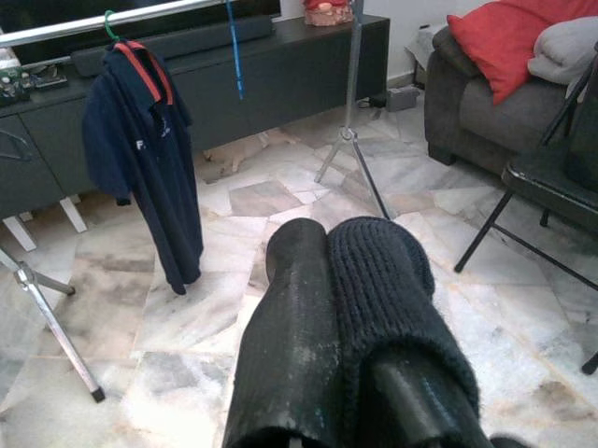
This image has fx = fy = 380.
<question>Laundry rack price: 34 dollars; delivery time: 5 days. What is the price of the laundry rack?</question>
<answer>The laundry rack costs 34 dollars.</answer>
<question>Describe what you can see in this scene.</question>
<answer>This looks like a living room with a marble-style floor, a long dark cabinet along the wall and a grey sofa with a red cushion. A dark blue shirt hangs from a metal rail, and a black folding chair stands on the right. Two dark gripper fingers, one with a ribbed knit covering, reach in from the bottom.</answer>
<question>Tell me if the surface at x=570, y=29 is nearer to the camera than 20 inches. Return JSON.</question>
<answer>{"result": false}</answer>
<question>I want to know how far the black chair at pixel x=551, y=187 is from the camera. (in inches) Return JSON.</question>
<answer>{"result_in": 33.2}</answer>
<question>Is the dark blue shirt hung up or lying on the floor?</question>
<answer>Hung up</answer>
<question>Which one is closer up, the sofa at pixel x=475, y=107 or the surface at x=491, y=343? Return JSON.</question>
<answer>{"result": "surface at x=491, y=343"}</answer>
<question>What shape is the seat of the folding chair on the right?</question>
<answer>The seat is roughly square and flat, with rounded corners.</answer>
